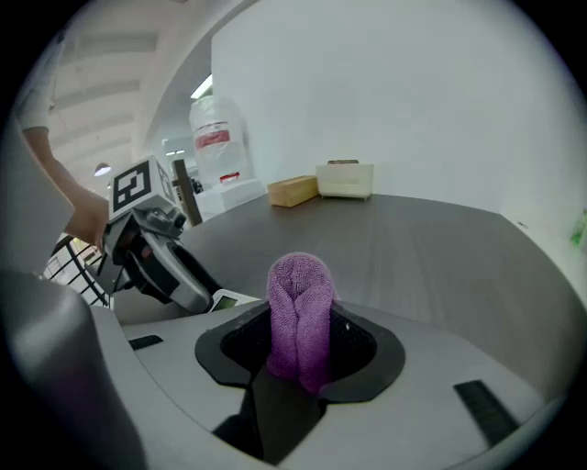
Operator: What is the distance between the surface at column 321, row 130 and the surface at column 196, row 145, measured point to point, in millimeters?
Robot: 614 mm
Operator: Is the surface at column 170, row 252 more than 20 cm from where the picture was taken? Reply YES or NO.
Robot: NO
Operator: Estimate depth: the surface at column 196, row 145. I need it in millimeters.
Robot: 538 mm
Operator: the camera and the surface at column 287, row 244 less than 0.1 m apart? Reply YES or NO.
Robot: NO
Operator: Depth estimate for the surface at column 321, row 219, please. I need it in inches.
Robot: 14.6 in
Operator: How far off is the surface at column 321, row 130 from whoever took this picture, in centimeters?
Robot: 52.5 cm
